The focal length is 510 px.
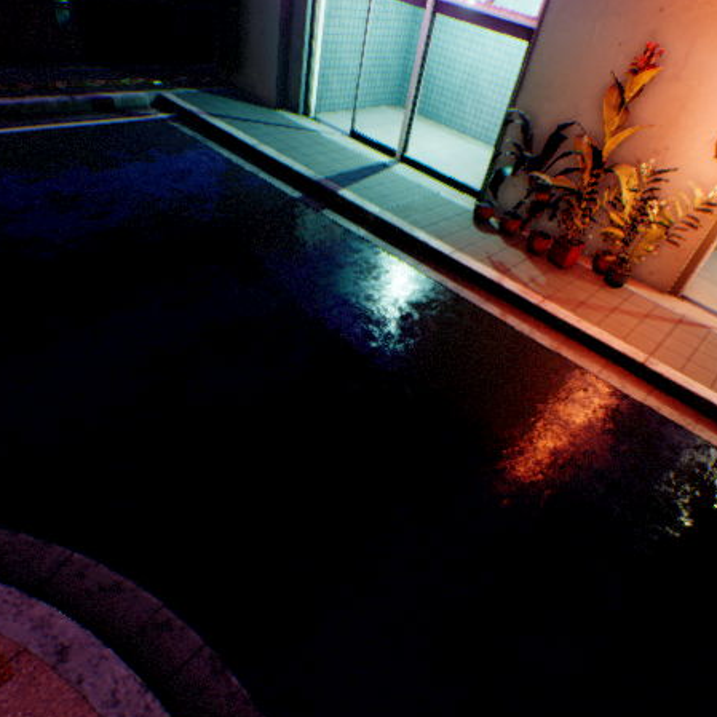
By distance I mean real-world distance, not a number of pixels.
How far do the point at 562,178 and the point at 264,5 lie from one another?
6.41 meters

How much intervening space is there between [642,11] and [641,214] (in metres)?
2.29

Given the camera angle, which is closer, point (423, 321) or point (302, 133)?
point (423, 321)

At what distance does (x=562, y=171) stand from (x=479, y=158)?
3614 millimetres

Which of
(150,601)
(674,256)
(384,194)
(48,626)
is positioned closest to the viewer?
(48,626)

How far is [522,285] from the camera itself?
22.0 ft

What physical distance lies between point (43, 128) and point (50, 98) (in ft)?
2.83

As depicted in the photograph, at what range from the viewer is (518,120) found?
25.2 ft

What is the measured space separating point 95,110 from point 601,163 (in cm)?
840

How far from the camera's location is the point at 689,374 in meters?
5.72

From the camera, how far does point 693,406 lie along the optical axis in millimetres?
5505

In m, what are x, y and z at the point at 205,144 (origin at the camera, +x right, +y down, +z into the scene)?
(-2.62, -3.65, 9.13)

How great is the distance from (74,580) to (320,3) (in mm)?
9968

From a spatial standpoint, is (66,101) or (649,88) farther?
(66,101)

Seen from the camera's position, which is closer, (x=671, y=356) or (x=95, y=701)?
(x=95, y=701)

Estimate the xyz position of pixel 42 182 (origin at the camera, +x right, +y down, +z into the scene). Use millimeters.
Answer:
(-4212, -2319, 7075)

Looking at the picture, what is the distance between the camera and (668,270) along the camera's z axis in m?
7.01

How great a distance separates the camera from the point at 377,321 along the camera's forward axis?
5.87 metres

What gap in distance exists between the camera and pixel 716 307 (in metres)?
7.17

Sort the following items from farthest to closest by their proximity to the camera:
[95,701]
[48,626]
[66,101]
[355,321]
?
[66,101]
[355,321]
[48,626]
[95,701]

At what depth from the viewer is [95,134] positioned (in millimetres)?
8638

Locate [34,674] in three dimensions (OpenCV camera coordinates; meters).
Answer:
(-1.65, 1.62, 2.53)

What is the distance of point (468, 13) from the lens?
7814 millimetres
